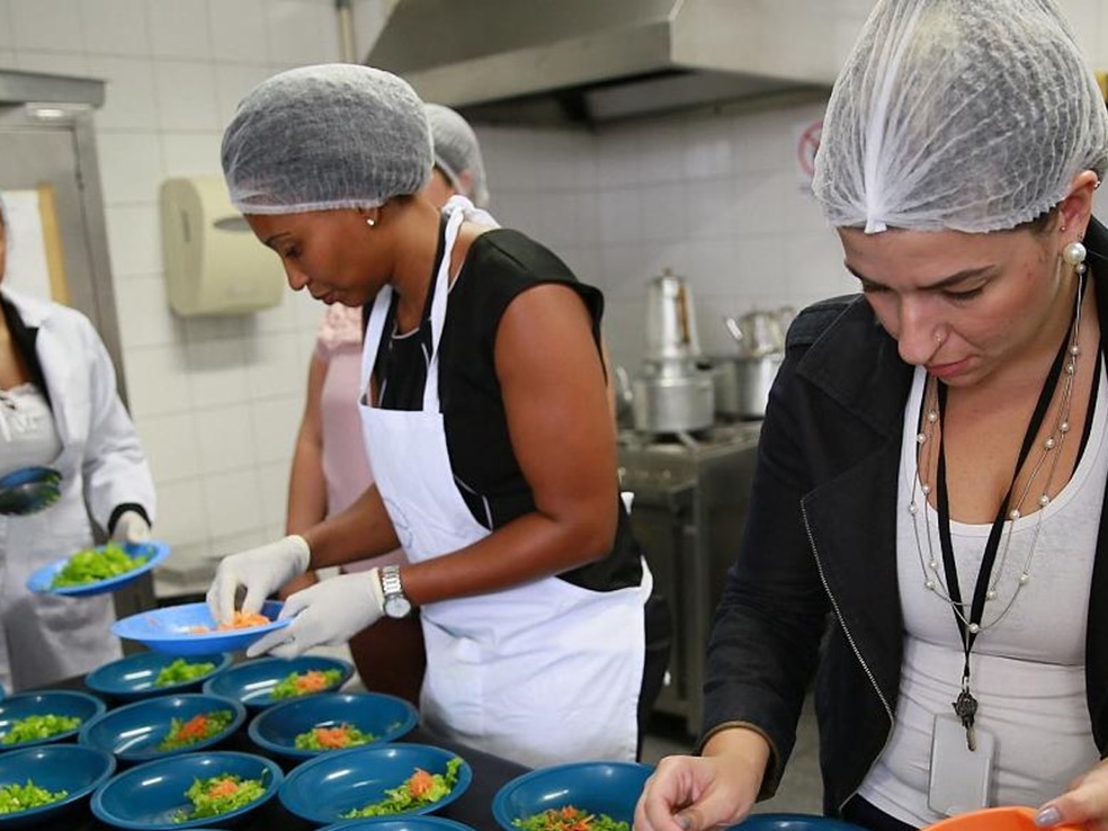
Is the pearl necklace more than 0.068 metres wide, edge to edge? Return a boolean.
True
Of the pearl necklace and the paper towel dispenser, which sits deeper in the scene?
The paper towel dispenser
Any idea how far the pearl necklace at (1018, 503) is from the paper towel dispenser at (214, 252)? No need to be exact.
Roughly 2.2 metres
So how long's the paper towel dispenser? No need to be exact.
Roughly 0.3 metres
